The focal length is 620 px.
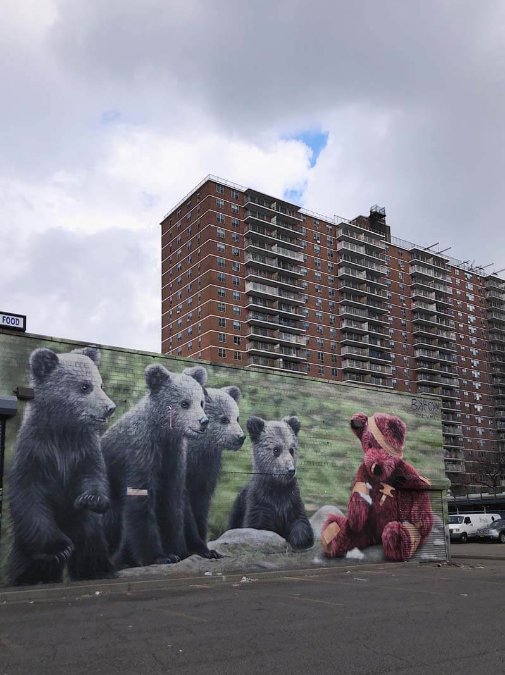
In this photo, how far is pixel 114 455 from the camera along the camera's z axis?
19078 mm

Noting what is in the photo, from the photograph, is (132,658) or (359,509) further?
(359,509)

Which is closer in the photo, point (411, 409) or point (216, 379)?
point (216, 379)

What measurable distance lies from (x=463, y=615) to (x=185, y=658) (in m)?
5.95

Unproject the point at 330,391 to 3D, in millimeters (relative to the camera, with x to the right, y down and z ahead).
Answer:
(3181, 2215, 25281)

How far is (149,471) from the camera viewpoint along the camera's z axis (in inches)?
776

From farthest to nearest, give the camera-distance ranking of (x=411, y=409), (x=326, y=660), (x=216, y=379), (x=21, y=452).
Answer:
(x=411, y=409) → (x=216, y=379) → (x=21, y=452) → (x=326, y=660)

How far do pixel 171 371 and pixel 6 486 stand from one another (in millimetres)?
6308

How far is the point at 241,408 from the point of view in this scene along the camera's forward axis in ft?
73.2

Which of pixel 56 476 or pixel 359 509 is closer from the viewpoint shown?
pixel 56 476

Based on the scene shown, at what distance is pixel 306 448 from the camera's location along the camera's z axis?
23797mm

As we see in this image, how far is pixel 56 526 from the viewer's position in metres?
17.6

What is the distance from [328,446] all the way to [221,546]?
6155 mm

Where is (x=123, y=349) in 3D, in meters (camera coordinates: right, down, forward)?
(-4.17, 0.39, 20.00)

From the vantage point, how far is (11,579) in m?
16.7

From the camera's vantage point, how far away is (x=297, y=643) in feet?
30.0

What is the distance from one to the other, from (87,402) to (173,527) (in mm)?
4905

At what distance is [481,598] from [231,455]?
387 inches

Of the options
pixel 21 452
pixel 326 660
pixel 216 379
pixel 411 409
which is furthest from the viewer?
pixel 411 409

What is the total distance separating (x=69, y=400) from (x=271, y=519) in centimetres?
851

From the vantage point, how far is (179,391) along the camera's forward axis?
2089 centimetres

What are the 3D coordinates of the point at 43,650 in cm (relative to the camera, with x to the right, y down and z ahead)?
(-301, 451, 897)

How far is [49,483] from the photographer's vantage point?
58.2 feet
